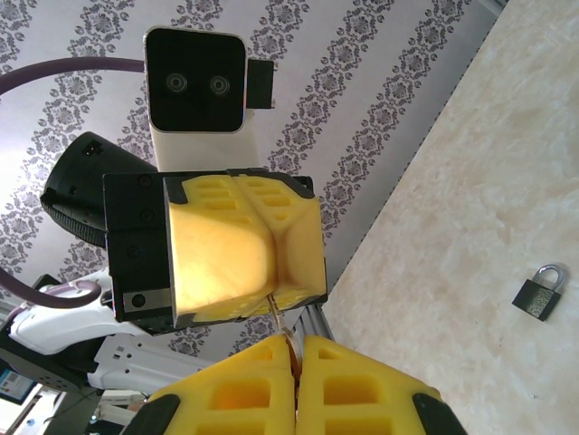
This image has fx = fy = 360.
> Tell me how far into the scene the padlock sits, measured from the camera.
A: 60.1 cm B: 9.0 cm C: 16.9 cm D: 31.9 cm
D: 31.9 cm
